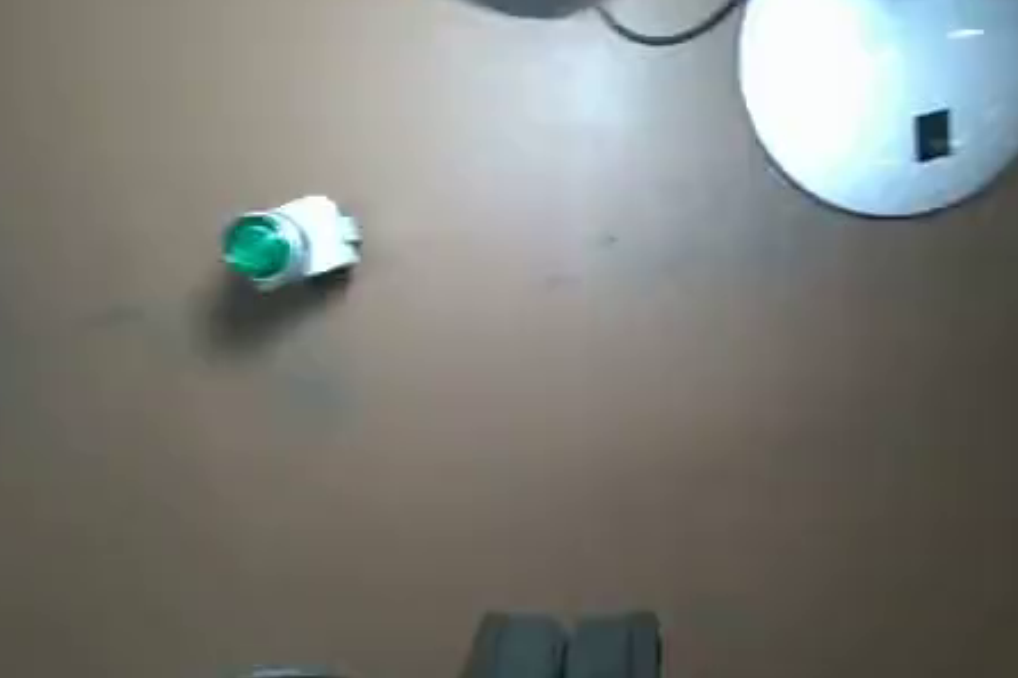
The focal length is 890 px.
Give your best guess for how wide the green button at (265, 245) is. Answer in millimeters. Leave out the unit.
30
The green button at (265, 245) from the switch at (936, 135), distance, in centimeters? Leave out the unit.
28.0
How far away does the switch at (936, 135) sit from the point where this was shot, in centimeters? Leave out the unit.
38.1
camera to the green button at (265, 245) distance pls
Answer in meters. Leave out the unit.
0.328
